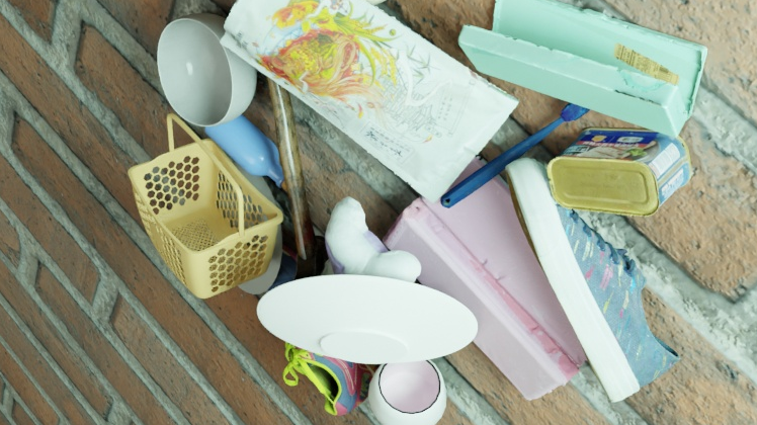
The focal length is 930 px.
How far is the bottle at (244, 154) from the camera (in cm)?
112.7
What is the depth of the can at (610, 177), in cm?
77.4
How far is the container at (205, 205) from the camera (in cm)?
111.2
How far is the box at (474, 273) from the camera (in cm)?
93.5
